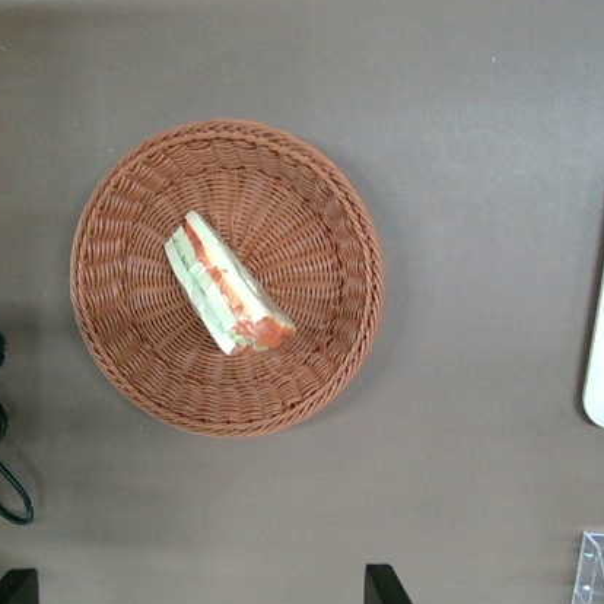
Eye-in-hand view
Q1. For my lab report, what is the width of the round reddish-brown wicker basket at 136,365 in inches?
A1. 11.6 in.

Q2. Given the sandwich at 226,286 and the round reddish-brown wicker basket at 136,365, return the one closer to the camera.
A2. The sandwich.

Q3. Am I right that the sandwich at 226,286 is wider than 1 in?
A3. Yes.

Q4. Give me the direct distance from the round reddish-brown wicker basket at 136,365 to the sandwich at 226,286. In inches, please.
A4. 6.1 in.

